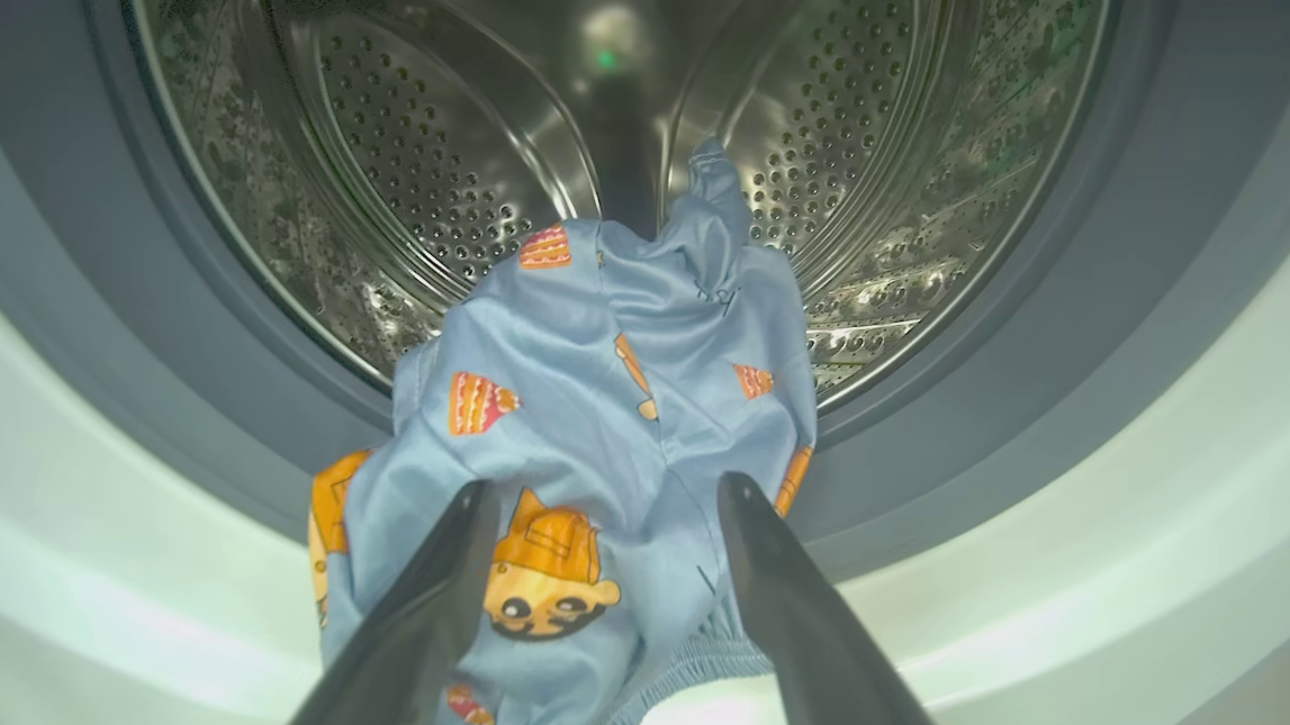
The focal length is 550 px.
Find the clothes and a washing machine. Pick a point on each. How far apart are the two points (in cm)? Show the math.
Clothes: pixel (602, 383), depth ≈ 17.6 cm
Washing machine: pixel (1028, 628), depth ≈ 19.5 cm
Gap in the image plane ≈ 17.9 cm
Depth gap = 19.5 - 17.6 = 1.9 cm
Distance = sqrt(gap in the image plane^2 + depth gap^2) = sqrt(17.9^2 + 1.9^2) = 18.0 cm
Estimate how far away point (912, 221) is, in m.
0.426
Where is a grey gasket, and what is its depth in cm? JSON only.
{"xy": [41, 282], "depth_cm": 12.3}
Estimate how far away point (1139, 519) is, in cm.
17.1
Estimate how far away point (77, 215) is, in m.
0.129
